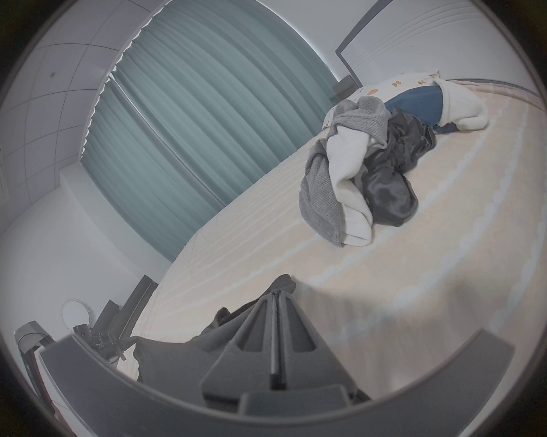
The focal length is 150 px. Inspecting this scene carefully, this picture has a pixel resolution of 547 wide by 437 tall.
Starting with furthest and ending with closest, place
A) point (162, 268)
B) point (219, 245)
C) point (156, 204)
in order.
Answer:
point (162, 268)
point (156, 204)
point (219, 245)

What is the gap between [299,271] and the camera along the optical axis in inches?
8.40

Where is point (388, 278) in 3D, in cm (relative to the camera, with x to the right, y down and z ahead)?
(11.7, 6.1, 12.1)

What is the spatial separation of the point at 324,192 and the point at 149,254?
107.63 inches

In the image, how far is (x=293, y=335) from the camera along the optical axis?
0.055 meters

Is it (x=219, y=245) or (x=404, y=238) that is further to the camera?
(x=219, y=245)

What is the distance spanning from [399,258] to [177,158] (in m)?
1.900

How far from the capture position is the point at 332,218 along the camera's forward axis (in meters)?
0.186

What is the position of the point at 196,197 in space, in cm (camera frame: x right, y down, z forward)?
(-91.5, -25.1, 163.3)

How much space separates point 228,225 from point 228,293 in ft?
1.513

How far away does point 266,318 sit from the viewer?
0.217 feet

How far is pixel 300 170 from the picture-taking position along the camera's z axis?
583 mm

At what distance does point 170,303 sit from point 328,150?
72.3 centimetres

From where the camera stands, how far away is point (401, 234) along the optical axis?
14.1cm

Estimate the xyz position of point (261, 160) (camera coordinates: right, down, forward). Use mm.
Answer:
(-120, -583, 1409)

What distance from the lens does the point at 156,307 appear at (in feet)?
1.847

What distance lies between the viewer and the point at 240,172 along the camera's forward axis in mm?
1474

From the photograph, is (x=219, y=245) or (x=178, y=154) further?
(x=178, y=154)

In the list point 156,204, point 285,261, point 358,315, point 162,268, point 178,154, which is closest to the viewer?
point 358,315

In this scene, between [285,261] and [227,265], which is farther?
[227,265]

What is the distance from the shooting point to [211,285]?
36.0 centimetres

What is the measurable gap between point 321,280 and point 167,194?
206.8cm

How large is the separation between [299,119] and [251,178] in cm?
74.9
